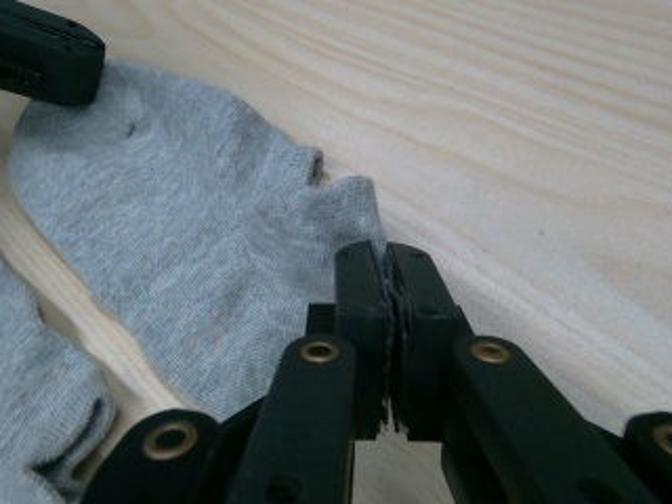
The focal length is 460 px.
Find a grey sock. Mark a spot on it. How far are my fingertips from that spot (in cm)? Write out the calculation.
Where the fingertips would meet: pixel (375, 278), depth ~ 11.2 cm
Grey sock: pixel (171, 196), depth ~ 15.0 cm
Ahead = object depth - fingertip depth = 15.0 - 11.2 = 3.8 cm
Right of the fingertips ~ -6.4 cm
Down from the fingertips ~ -2.5 cm
Straight-line distance = sqrt(ahead**2 + right**2 + down**2) = sqrt(3.8**2 + (-6.4)**2 + (-2.5)**2) = 7.9 cm
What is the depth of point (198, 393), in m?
0.101
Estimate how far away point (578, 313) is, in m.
0.115
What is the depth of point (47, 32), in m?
0.153
